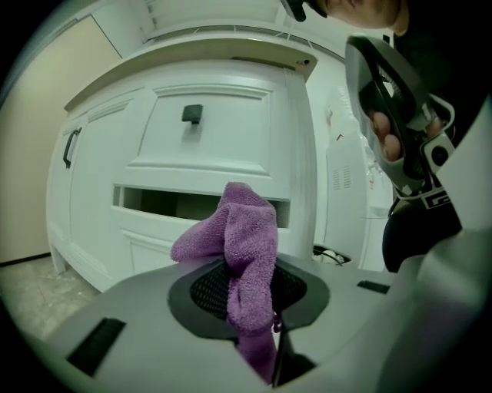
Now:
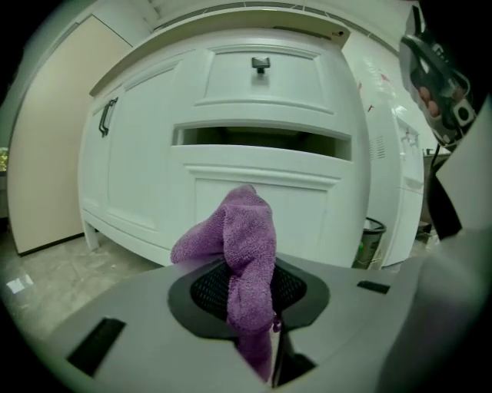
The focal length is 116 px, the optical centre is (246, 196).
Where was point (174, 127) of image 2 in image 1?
[113, 185]
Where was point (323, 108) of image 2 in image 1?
[257, 169]
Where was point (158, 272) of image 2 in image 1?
on the gripper
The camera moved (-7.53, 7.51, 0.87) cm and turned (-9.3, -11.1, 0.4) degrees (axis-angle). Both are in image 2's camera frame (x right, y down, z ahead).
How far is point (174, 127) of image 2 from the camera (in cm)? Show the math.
In image 1: (113, 185)
Lens distortion: too large to triangulate
Depth ~ 16.2 cm
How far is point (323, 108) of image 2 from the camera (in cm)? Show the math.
In image 1: (257, 169)
Lens distortion: too large to triangulate
Depth ~ 13.7 cm
